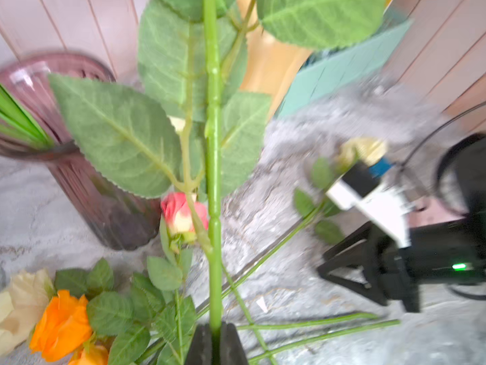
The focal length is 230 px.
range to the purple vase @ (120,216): 26 centimetres.
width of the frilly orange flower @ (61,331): 5 centimetres.
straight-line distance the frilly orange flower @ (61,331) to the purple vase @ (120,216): 12 centimetres.
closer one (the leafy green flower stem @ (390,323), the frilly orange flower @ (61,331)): The frilly orange flower.
